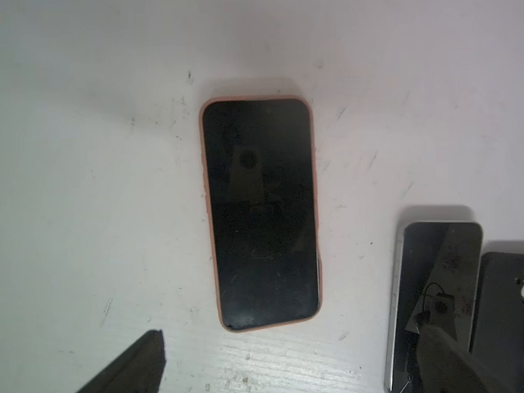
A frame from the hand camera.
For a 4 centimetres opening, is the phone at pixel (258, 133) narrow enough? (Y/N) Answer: N
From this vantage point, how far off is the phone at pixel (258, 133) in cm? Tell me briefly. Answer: The phone at pixel (258, 133) has a depth from the camera of 17.4 centimetres.
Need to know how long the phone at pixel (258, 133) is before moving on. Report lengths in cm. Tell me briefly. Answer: Measured along its longest side, the phone at pixel (258, 133) is about 14.9 centimetres.
